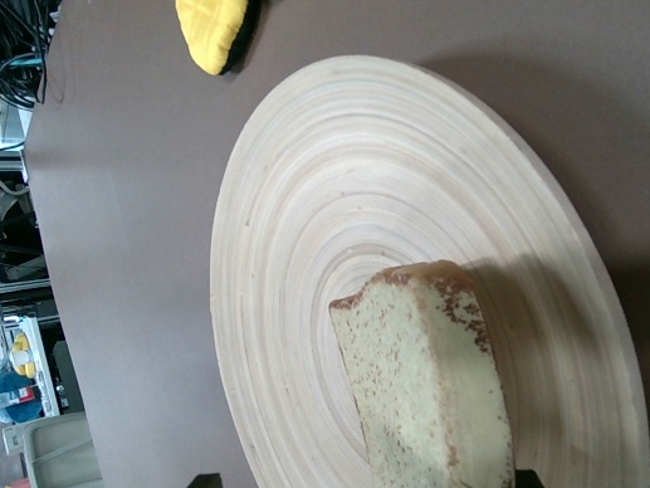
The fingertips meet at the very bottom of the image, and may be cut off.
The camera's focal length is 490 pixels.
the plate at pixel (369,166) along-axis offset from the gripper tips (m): 0.08
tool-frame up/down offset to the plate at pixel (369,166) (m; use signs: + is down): -0.12
